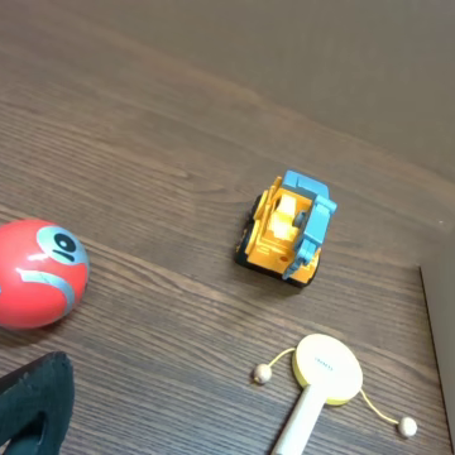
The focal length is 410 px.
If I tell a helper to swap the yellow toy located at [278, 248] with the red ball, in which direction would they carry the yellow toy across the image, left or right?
Left
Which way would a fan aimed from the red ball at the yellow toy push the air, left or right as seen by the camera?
Right
